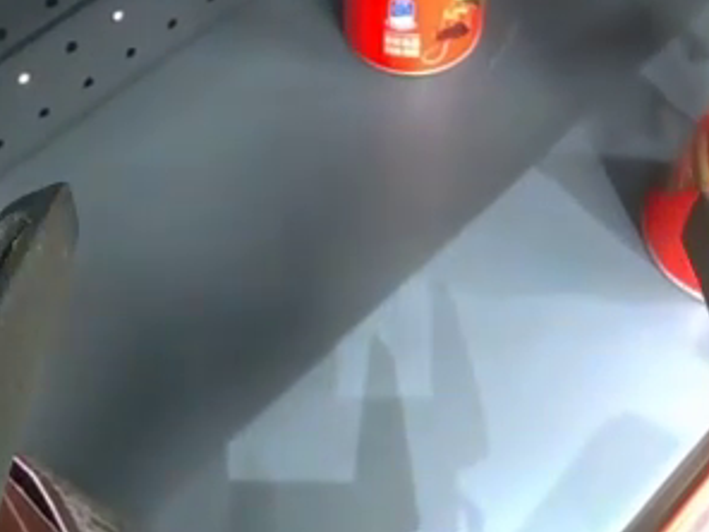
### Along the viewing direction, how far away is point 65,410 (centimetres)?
30.5 cm

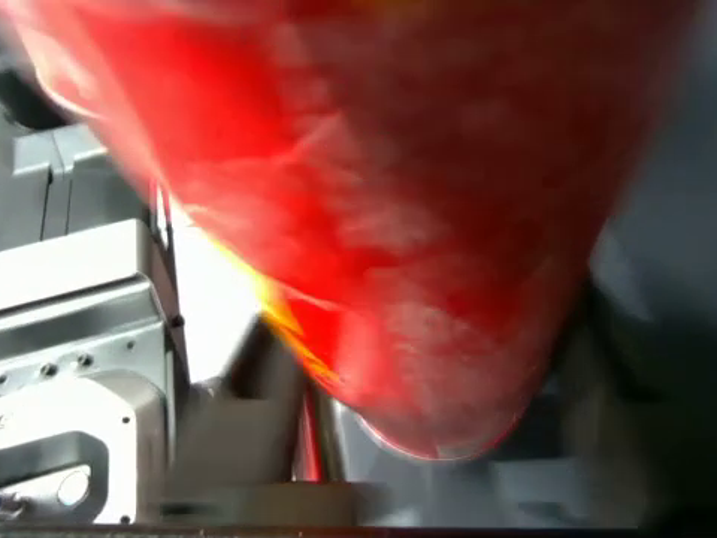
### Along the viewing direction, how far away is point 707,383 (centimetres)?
17.0 cm

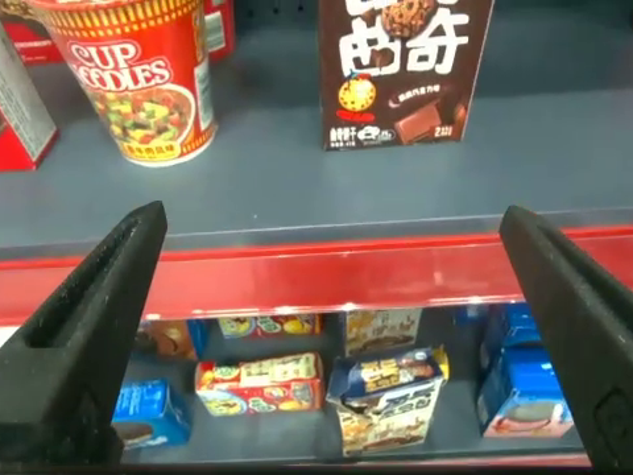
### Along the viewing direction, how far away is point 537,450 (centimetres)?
51.6 cm

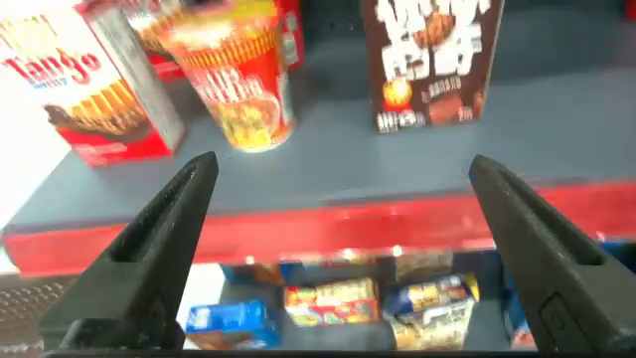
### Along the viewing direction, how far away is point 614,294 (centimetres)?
7.1 cm

